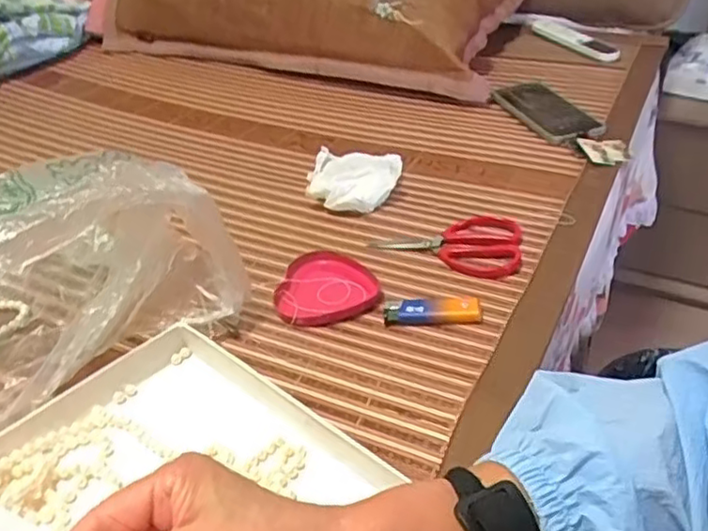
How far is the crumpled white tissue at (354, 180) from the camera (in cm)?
73.0
